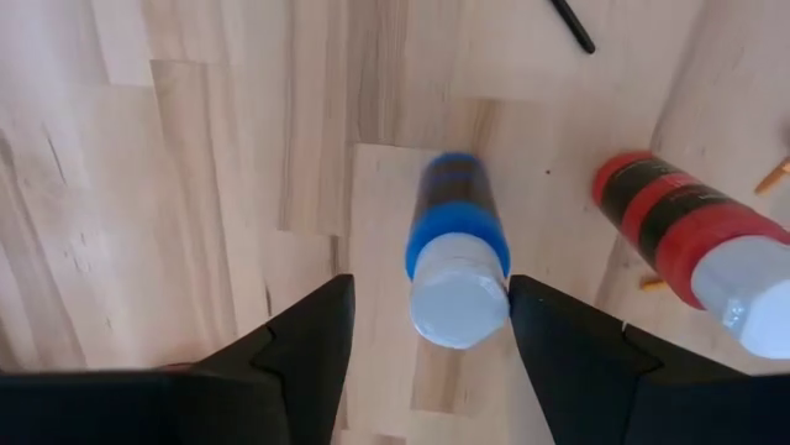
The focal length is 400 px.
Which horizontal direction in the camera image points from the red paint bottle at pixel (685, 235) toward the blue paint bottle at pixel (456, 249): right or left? left
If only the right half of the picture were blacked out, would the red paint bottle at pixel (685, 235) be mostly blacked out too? yes
